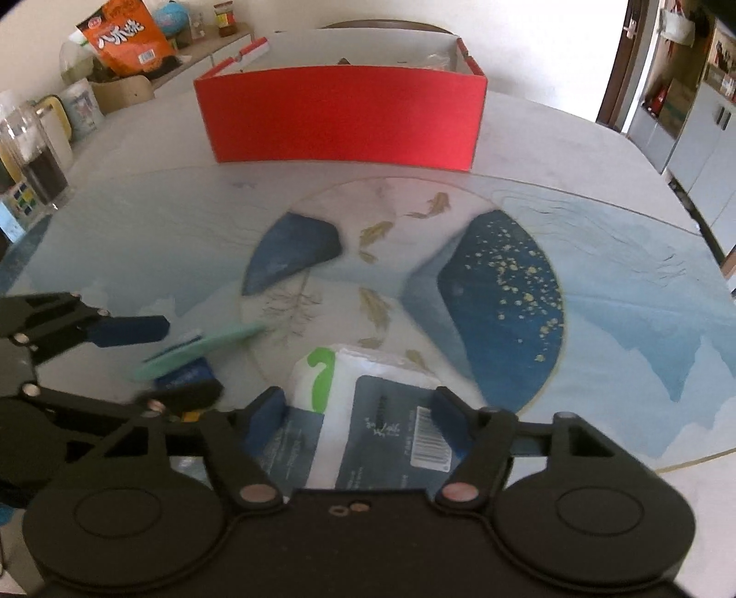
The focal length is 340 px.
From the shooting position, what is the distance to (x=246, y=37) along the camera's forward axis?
0.81 metres

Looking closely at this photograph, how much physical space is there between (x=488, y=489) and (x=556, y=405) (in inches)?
6.55

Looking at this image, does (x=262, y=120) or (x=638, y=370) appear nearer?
(x=638, y=370)

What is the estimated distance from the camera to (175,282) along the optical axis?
245mm

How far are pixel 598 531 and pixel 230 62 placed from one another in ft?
1.49

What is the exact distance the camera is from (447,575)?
3.8cm

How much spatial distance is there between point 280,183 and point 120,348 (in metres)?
0.21

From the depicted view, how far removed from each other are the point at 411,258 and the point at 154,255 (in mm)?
222

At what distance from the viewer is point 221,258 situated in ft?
0.84

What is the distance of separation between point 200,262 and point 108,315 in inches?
4.12

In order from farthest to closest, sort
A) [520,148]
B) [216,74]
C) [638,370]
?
1. [520,148]
2. [216,74]
3. [638,370]

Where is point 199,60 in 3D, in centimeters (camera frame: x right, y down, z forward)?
(-42.6, -67.1, 64.2)

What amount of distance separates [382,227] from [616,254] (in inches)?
9.05

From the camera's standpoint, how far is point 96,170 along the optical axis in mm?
373

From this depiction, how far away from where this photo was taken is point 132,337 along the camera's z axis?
17.0cm

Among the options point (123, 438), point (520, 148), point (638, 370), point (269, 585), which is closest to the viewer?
point (269, 585)

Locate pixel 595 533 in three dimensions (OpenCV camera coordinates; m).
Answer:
(0.039, 0.036, 0.038)

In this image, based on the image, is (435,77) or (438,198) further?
(438,198)

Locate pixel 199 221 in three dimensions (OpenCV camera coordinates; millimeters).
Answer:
(-148, -86, 283)

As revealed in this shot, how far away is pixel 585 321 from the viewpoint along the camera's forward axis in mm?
220

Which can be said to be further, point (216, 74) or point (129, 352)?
point (216, 74)

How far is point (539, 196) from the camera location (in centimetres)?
29.8

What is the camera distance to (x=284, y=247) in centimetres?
26.0
